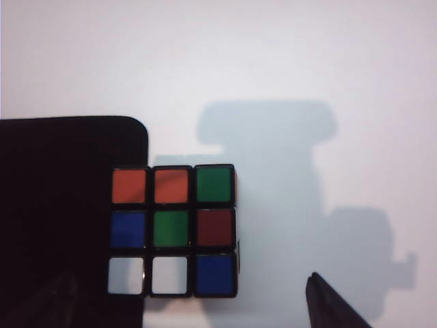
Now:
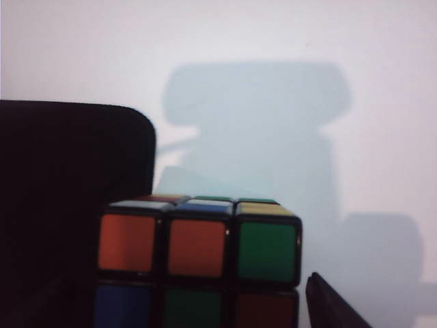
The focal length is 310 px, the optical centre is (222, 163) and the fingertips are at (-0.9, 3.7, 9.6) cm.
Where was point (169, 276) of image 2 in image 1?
[155, 204]
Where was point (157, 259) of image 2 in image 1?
[147, 195]
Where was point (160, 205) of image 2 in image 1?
[149, 166]
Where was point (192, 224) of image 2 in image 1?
[168, 172]
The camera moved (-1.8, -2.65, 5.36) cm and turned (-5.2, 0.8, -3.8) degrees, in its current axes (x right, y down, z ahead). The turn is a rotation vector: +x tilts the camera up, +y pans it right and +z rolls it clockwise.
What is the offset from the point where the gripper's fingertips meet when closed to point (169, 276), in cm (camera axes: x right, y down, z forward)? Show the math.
Match in image 1: (155, 204)
Lens distortion: small
Without the rotation = (155, 204) rotated by (5.2, -0.8, 3.8) degrees = (149, 171)
Disparity in y = 171 - 276 = -105 px
Pixels from centre = 171 - 163 = 8 px
Depth = (focal length · move down - pixels from centre · move ahead) / disparity = (310 · (-2.65) - 8 · 5.36) / (-105) = (-821.5 - 42.88) / (-105) = -864.38 / (-105) = 8.2 cm
Right of the camera = (x - centre x) · depth / focal length = (169 - 222) · 8.2 / 310 = -1.4 cm
Down from the camera = (y - centre y) · depth / focal length = (276 - 163) · 8.2 / 310 = 3.0 cm
Offset = (right, down, depth) - fingertips = (-1.4, 3.0, 8.2) - (-0.9, 3.7, 9.6) = (-0.5, -0.7, -1.4) cm
Is that point where the fingertips would close? maybe
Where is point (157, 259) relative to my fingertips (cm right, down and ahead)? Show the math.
Match in image 1: (147, 195)
Lens distortion: small
Without the rotation = (147, 195) rotated by (5.2, -0.8, 3.8) degrees = (142, 162)
Disparity in y = 162 - 259 = -97 px
Pixels from centre = 162 - 163 = -1 px
Depth = (focal length · move down - pixels from centre · move ahead) / disparity = (310 · (-2.65) - (-1) · 5.36) / (-97) = (-821.5 - (-5.36)) / (-97) = -816.14 / (-97) = 8.4 cm
Right of the camera = (x - centre x) · depth / focal length = (157 - 222) · 8.4 / 310 = -1.8 cm
Down from the camera = (y - centre y) · depth / focal length = (259 - 163) · 8.4 / 310 = 2.6 cm
Offset = (right, down, depth) - fingertips = (-1.8, 2.6, 8.4) - (-0.9, 3.7, 9.6) = (-0.9, -1.1, -1.2) cm
Is that point where the fingertips would close? maybe
